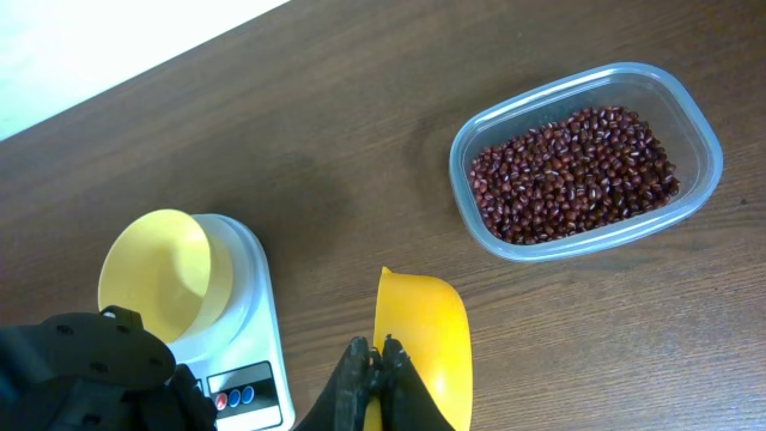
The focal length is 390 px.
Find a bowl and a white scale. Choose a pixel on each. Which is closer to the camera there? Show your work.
Bowl: at (634, 85), depth ~ 27.2 cm
White scale: at (230, 353), depth ~ 35.3 cm
Compare the depths: 27.2 < 35.3
Answer: bowl
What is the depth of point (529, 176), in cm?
29.4
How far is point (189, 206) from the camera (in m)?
0.45
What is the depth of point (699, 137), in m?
0.24
